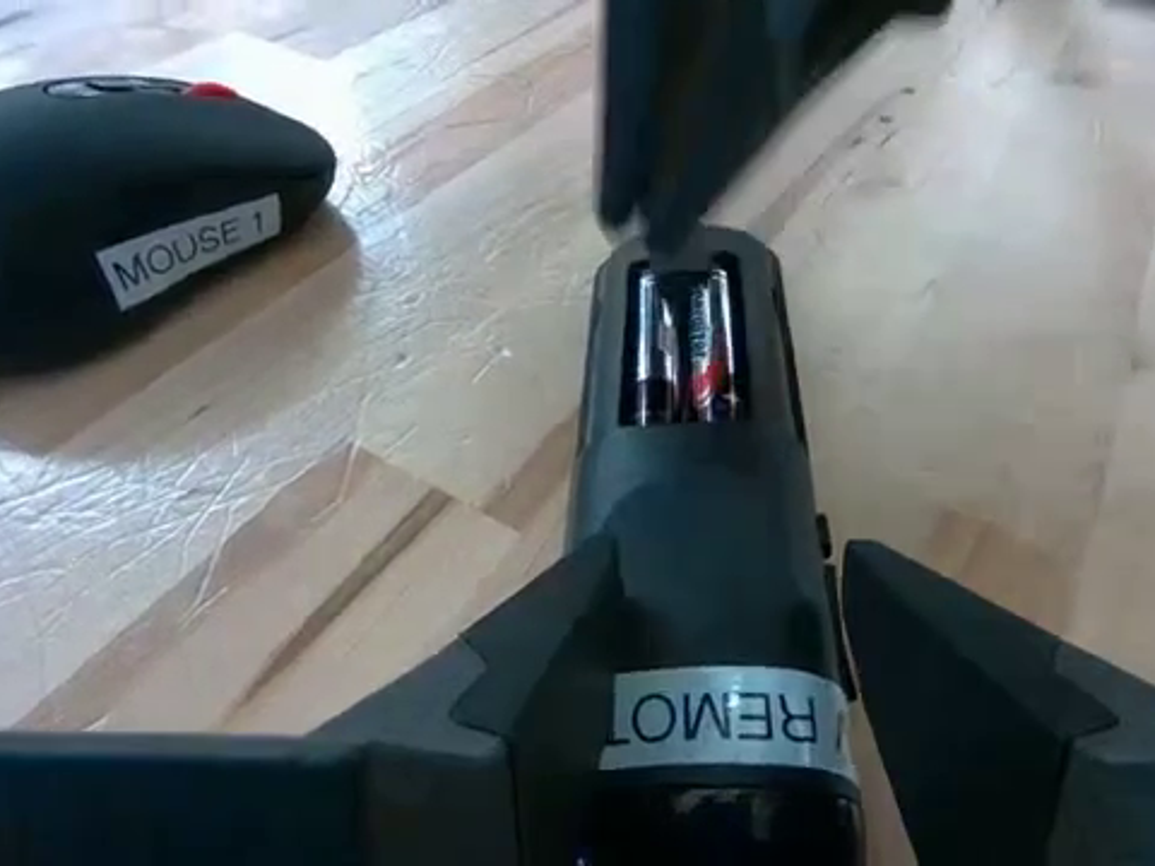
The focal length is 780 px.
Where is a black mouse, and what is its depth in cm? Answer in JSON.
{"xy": [80, 191], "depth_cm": 15.3}
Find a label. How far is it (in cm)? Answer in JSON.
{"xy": [150, 263], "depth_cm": 16.2}
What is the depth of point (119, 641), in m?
0.124
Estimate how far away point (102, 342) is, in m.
0.165
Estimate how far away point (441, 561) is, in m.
0.136
